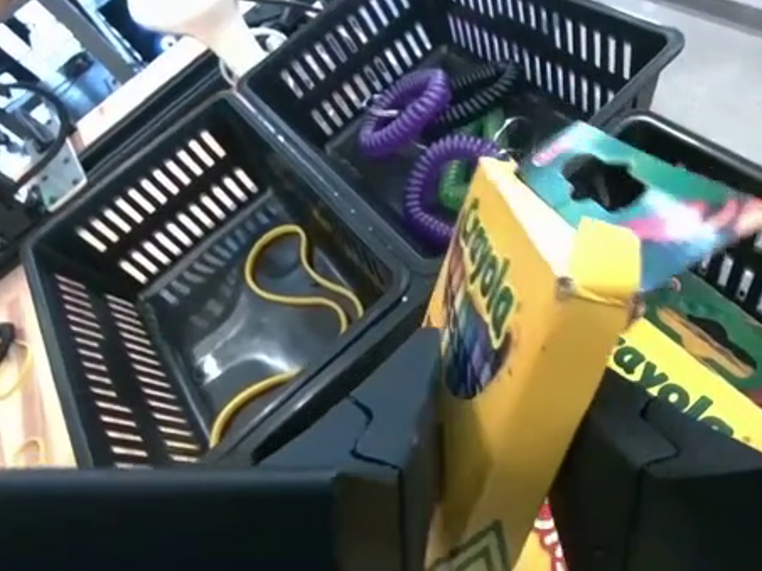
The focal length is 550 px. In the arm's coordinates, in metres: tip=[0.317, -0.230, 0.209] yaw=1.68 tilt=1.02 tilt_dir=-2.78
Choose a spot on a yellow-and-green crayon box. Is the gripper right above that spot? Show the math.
Yellow-and-green crayon box: at (511, 304)
Going straight down, the gripper lands at: (493, 357)
Offset right in the image ~ 0.013 m
Offset up in the image ~ -0.009 m, ignoring height (the point only appears above the landing spot because of the viewpoint)
Image right, in the arm's axes = (cos(yaw), sin(yaw)) = (cos(1.68), sin(1.68)) = (-0.109, 0.994)
Image up, in the arm's axes = (-sin(yaw), cos(yaw)) = (-0.994, -0.109)
Move = offset right * image right + offset up * image up = 0.013 * (-0.109, 0.994) + (-0.009) * (-0.994, -0.109) = (0.008, 0.014) m
Target = tip + move = (0.317, -0.230) + (0.008, 0.014) = (0.325, -0.216) m
Distance to move = sqrt(0.008**2 + 0.014**2) = 0.016 m
Lined up (within 0.02 m)? 0.016 < 0.02, so yes
